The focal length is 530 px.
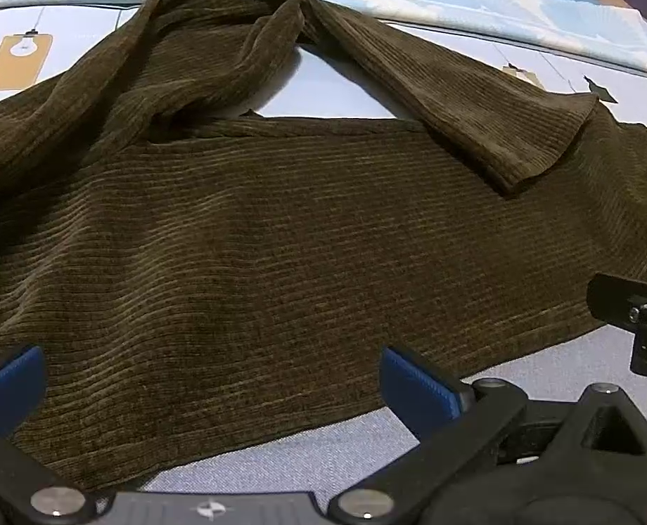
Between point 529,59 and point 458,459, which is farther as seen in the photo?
point 529,59

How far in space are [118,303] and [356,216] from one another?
6.83 inches

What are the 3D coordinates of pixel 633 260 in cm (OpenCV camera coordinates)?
(31.7, 0.4, 46.2)

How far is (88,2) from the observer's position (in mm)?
560

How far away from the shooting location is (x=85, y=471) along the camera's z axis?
23.5 centimetres

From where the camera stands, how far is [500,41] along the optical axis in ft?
2.447

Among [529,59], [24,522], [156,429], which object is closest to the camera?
[24,522]

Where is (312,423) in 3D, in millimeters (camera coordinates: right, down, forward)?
(-4, 91, 289)

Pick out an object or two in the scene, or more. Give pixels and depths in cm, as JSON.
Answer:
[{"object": "brown corduroy pants", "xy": [230, 245], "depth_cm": 32.5}]

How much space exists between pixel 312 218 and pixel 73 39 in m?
0.379

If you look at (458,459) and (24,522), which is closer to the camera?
(24,522)

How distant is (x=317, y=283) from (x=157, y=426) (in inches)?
5.22

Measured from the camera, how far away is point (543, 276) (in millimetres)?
404

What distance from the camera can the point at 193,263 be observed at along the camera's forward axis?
31.4 cm

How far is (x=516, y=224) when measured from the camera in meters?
0.441

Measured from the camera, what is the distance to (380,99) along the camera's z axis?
51.5 centimetres

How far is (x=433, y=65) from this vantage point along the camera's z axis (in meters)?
0.515

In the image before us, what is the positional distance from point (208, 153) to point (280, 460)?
217mm
